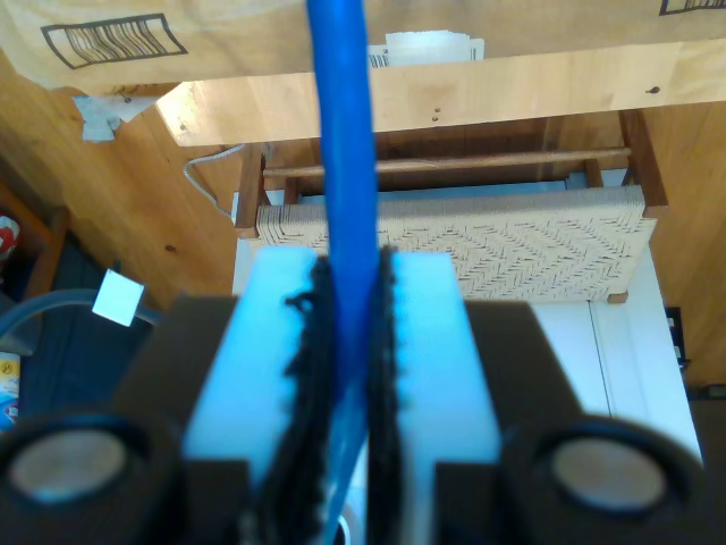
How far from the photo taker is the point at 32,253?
1735 mm

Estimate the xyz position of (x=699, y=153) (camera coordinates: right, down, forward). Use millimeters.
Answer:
(780, -277, 1657)

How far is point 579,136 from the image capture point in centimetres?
156.7

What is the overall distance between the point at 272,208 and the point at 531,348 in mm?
1428

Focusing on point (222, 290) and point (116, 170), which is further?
point (222, 290)

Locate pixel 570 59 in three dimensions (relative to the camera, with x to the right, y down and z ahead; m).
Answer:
(0.159, -0.169, 0.558)

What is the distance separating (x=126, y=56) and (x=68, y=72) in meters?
0.045

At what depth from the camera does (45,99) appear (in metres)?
1.540

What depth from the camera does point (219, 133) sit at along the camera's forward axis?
0.644m

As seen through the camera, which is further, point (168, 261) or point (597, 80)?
point (168, 261)

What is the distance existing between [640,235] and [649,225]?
0.030 metres

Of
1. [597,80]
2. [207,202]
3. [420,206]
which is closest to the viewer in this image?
[597,80]

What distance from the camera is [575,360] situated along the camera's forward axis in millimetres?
1526

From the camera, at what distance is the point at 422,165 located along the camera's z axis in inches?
59.18

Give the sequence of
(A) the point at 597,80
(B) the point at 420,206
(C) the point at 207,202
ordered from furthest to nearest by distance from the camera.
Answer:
(C) the point at 207,202, (B) the point at 420,206, (A) the point at 597,80

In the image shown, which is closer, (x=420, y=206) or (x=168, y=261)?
(x=420, y=206)

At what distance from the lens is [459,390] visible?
0.074m

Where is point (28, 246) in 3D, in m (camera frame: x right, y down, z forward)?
(-0.846, -0.057, 1.720)

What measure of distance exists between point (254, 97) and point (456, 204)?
857mm

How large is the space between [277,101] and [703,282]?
186.6 centimetres

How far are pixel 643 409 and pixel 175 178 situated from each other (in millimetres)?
1229

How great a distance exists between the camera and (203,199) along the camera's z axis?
184.6 cm

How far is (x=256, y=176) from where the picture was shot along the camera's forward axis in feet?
4.959
